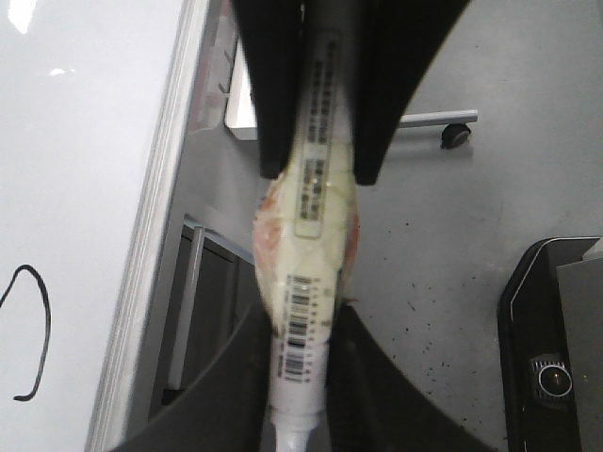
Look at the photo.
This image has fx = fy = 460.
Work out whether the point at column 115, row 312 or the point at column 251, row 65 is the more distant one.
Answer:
The point at column 115, row 312
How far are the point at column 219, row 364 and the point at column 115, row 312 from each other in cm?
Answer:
~20.8 cm
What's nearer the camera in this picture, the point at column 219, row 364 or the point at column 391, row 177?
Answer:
The point at column 219, row 364
